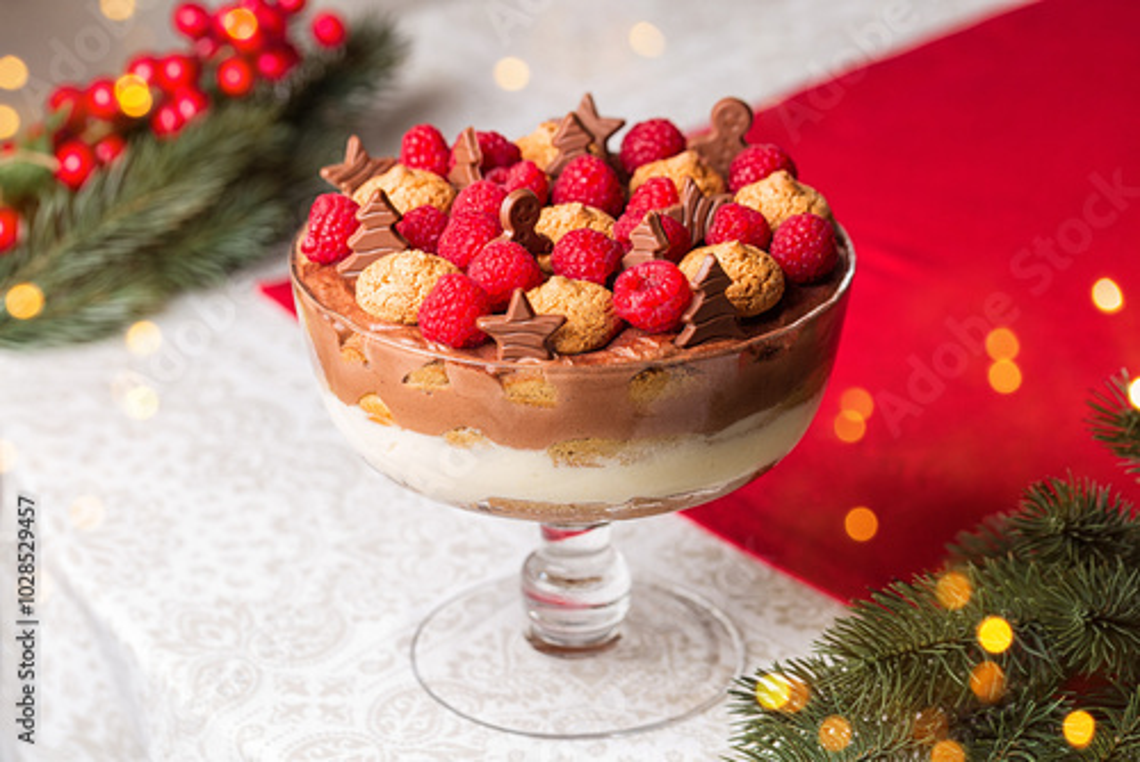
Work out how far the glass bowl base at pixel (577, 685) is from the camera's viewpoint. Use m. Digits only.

0.709

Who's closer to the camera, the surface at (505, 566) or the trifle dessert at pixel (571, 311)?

trifle dessert at pixel (571, 311)

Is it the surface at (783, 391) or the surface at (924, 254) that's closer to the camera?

surface at (783, 391)

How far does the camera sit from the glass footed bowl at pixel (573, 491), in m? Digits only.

0.618

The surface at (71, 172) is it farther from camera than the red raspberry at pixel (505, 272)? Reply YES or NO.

YES

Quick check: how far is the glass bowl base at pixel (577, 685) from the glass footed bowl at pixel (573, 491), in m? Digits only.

0.118

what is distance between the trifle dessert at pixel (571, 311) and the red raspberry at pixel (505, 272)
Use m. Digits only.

0.024

